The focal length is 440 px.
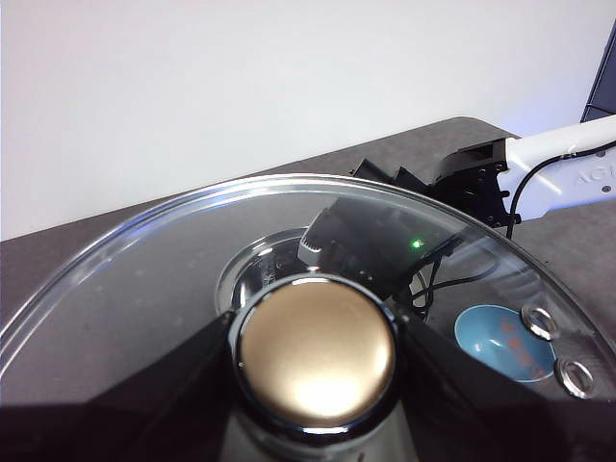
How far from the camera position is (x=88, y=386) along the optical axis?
160mm

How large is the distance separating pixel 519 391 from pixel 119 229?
0.165 meters

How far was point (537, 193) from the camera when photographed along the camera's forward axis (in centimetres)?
38.6

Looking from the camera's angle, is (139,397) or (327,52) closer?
(139,397)

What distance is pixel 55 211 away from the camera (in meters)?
0.809

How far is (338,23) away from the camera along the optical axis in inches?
35.27

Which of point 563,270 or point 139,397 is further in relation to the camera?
point 563,270

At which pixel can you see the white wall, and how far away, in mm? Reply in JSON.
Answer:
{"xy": [240, 88], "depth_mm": 867}

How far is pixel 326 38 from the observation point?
35.52 inches

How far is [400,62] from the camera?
40.88 inches

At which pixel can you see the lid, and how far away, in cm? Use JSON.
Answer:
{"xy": [145, 279], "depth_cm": 18.8}

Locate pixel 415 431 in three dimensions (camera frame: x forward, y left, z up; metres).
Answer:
(0.105, -0.024, -0.048)

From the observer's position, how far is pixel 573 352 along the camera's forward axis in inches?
6.54

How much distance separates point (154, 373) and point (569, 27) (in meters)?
1.589

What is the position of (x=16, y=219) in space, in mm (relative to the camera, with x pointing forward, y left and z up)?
(779, 529, 21)

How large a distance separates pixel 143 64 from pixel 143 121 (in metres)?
0.103

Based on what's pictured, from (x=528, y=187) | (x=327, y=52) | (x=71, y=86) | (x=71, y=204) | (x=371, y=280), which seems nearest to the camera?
(x=371, y=280)

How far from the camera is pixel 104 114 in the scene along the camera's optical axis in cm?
76.3

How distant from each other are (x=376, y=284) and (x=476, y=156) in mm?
222
